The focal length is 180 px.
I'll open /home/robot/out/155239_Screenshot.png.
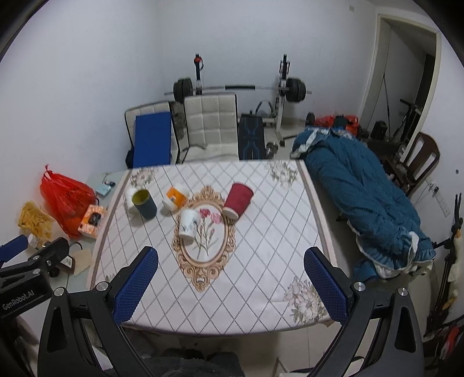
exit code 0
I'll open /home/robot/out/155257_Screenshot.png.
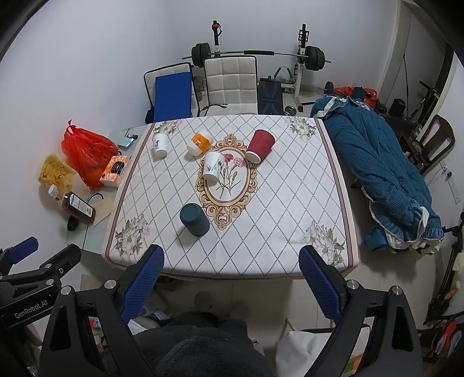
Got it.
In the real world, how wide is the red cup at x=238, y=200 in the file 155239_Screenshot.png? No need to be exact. 0.08 metres
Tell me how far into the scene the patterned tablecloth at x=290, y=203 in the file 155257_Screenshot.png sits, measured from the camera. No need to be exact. 0.57 metres
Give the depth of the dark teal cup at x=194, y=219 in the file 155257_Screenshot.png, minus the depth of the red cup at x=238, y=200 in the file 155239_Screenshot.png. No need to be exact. -0.15 metres
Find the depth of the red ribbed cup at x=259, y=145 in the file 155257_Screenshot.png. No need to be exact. 0.61 metres
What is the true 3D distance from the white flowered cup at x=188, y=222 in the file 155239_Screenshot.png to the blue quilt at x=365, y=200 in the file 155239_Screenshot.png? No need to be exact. 1.22 metres
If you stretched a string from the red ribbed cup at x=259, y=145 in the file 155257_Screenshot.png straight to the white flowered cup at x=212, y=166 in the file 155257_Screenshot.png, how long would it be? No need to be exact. 0.18 metres
